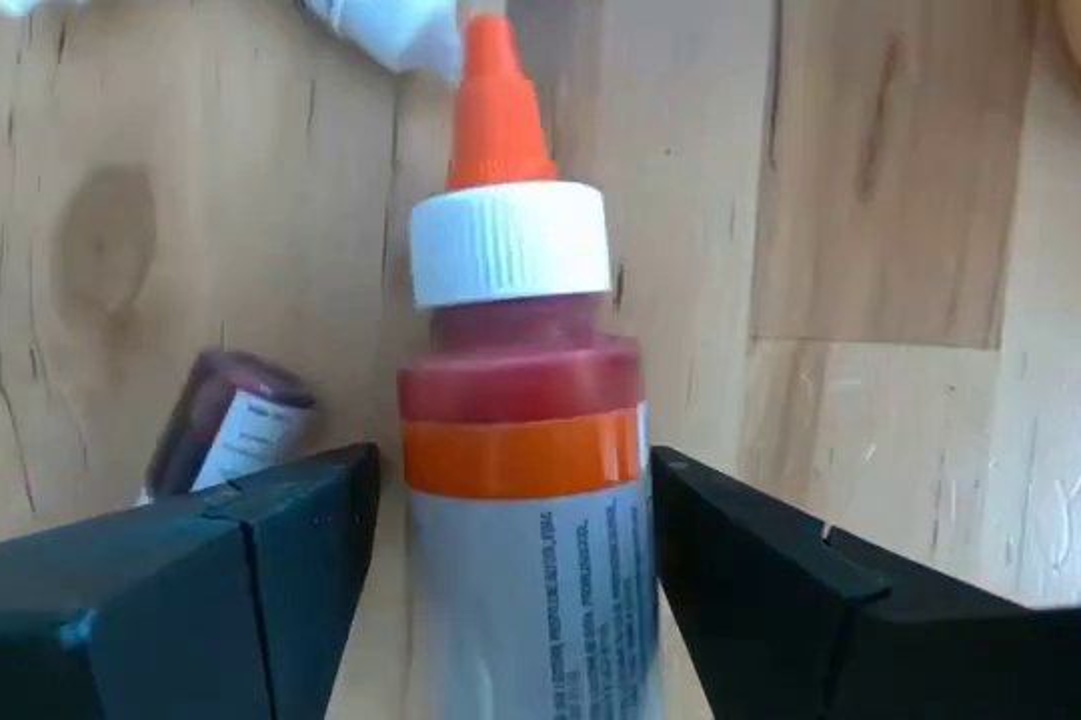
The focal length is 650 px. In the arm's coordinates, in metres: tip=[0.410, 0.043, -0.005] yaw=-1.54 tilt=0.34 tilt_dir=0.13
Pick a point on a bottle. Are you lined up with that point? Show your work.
Bottle: at (521, 397)
Spot straight below the gripper: (517, 473)
Gap right in the picture ≈ -0.002 m
Gap up in the picture ≈ 0.015 m
Picture right, in the arm's axes = (cos(yaw), sin(yaw)) = (cos(-1.54), sin(-1.54)) = (0.031, -1.000)
Picture up, in the arm's axes = (-sin(yaw), cos(yaw)) = (1.000, 0.031)
Move = gap right · picture right + gap up · picture up = -0.002 · (0.031, -1.000) + 0.015 · (1.000, 0.031) = (0.015, 0.002) m
Target = tip + move = (0.410, 0.043) + (0.015, 0.002) = (0.425, 0.045) m
Length of the move = √(0.015² + 0.002²) = 0.015 m
Lined up (within 0.02 m)? 0.015 < 0.02, so yes
